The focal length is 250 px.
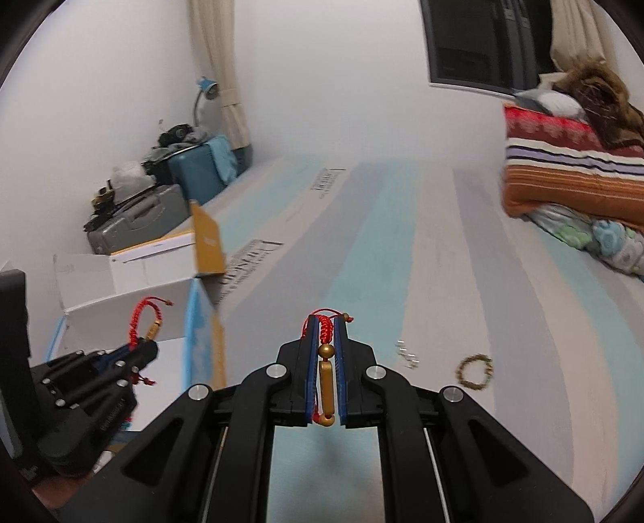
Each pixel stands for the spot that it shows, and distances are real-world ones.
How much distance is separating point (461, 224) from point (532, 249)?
0.23 meters

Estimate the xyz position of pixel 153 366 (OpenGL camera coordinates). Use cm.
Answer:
(-29.4, -18.2, -33.2)

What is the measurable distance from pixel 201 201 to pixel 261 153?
1.522ft

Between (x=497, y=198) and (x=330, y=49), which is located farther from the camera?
(x=330, y=49)

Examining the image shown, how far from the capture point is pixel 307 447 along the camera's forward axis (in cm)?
23.6

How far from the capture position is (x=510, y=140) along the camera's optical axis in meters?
0.61

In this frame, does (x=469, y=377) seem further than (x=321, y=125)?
No

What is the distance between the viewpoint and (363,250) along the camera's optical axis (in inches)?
22.64

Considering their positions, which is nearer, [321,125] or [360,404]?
[360,404]

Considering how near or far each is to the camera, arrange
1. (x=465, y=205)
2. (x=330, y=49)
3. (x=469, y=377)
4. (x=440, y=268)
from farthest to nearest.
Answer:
(x=330, y=49) > (x=465, y=205) > (x=440, y=268) > (x=469, y=377)

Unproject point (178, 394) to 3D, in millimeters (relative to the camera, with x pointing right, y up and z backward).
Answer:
(-221, -201, -293)

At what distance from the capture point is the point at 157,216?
830 millimetres

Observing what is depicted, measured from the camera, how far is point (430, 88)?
32.97 inches

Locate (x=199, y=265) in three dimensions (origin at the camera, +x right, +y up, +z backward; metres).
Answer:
(-0.190, -0.006, -0.355)

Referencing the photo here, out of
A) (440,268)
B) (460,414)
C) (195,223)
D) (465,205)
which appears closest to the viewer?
(460,414)

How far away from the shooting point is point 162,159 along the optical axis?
2.907 feet

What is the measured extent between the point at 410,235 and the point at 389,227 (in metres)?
0.07

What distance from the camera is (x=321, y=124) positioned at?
109.4cm

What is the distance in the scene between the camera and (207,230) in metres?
0.44

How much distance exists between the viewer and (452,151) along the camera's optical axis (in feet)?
3.13

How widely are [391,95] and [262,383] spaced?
1.21 metres

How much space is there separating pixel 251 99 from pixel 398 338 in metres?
1.33

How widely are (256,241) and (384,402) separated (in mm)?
648
